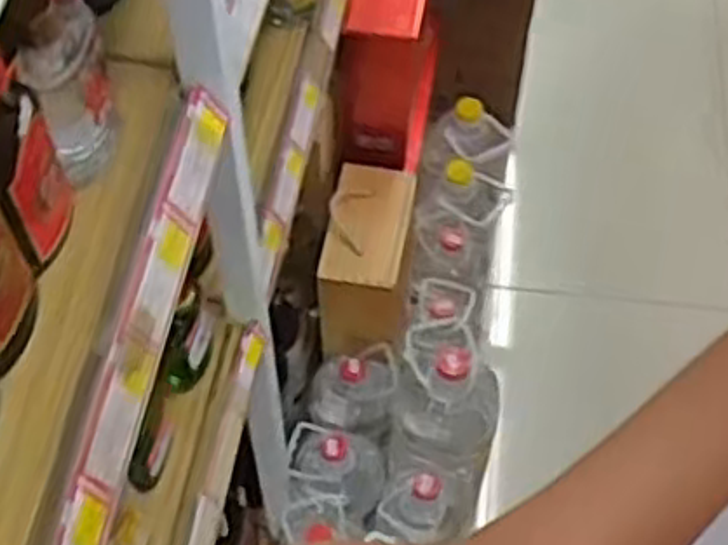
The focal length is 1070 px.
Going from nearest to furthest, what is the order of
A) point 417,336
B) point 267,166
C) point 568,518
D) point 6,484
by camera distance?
1. point 568,518
2. point 6,484
3. point 267,166
4. point 417,336

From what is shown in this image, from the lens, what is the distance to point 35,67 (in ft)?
2.002

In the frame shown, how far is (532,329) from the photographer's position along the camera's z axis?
1.863m

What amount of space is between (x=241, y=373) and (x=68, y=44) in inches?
15.77

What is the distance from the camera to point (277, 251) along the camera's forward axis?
3.287 feet

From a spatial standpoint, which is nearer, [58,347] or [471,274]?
[58,347]

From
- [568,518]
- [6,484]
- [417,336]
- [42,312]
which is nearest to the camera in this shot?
[568,518]

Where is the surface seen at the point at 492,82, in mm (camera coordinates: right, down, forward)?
(218, -322, 1820)

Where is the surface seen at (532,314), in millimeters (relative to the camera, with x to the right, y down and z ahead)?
(293, 73, 1848)

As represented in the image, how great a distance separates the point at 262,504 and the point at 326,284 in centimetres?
29.8

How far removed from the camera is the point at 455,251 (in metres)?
1.597

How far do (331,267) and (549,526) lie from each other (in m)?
1.031

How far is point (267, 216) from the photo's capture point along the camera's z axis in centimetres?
102.7

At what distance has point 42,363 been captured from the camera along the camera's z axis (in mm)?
614

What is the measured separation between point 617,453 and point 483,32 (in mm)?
1392

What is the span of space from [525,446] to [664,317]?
1.155 ft

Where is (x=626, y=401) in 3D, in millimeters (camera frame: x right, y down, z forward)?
(475, 234, 1912)

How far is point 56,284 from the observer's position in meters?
0.651

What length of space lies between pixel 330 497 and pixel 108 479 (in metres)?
0.817

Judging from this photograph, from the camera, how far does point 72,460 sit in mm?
584

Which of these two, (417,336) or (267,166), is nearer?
(267,166)

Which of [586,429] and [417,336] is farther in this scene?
[586,429]

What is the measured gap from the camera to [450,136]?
172.5 centimetres
